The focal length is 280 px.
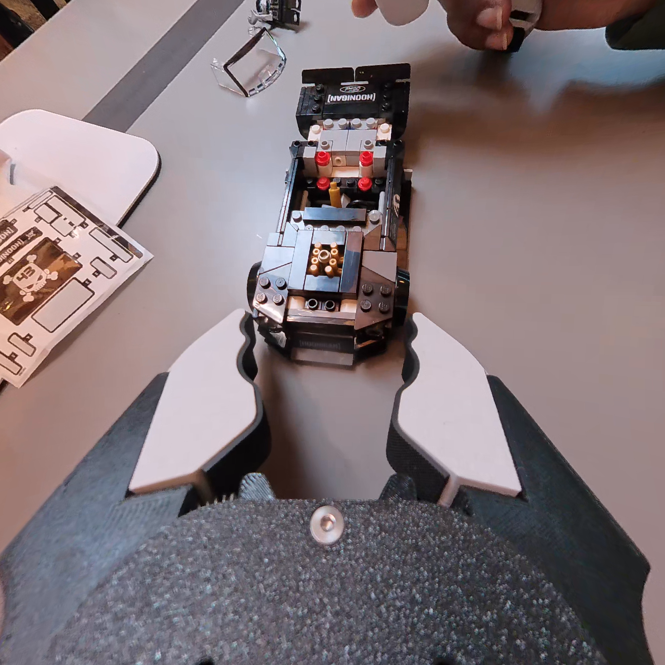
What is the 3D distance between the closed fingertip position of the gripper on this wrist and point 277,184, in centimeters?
10.4

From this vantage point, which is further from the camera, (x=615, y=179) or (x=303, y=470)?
(x=615, y=179)

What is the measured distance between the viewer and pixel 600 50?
0.606ft

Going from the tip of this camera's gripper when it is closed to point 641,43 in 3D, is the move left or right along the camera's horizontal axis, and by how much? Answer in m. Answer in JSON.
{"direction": "right", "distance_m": 0.178}

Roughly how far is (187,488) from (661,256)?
224 mm

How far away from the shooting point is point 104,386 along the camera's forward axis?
156 millimetres

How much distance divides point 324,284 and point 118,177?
189mm

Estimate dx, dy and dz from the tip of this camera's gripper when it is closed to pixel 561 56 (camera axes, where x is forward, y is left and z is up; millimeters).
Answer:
(44, -155, 175)

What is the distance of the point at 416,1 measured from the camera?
0.482 feet

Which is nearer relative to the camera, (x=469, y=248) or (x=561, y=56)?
(x=469, y=248)

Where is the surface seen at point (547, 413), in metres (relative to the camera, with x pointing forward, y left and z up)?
(0.126, -0.097, -0.036)

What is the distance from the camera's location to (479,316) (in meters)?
0.143

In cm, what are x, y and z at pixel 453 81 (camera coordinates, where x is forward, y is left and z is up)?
(19.3, -8.3, 17.3)

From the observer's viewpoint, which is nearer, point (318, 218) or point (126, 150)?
point (318, 218)

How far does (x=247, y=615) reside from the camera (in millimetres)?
39

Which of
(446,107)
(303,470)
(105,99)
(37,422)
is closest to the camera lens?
(303,470)

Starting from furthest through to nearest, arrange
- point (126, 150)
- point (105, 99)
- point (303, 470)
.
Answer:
point (105, 99), point (126, 150), point (303, 470)

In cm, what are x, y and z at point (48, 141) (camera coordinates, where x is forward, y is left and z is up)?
(22.0, 22.4, 15.1)

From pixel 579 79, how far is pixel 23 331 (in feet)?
1.231

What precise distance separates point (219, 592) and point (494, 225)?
0.613 feet

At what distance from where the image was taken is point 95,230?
6.95 inches

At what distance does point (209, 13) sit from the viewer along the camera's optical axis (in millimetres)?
253

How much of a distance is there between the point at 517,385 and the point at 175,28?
1.297ft

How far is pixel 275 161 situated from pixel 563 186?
17.7 cm

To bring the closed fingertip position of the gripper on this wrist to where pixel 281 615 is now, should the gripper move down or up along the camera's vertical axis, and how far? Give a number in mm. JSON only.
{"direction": "down", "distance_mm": 49}

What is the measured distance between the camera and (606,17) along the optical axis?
155 millimetres

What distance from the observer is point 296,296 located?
13.1 centimetres
